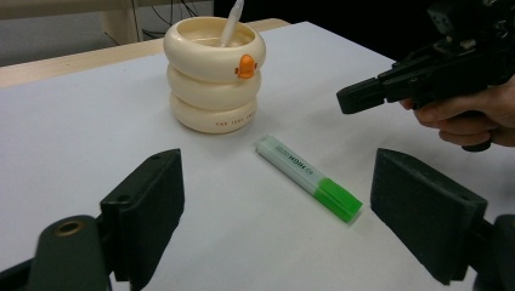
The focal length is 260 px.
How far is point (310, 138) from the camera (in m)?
0.318
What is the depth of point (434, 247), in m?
0.073
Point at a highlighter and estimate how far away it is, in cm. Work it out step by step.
Position in the image: (310, 176)
Edge pixels: (261, 138), (357, 216)
Span in the image = √((357 - 261)² + (216 - 138)²) = 124 px
True span ≈ 12.1 cm
Distance from the camera = focal length · true span / span in the image = 260 · 12.1 / 124 = 25.4 cm
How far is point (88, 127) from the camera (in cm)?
27.9
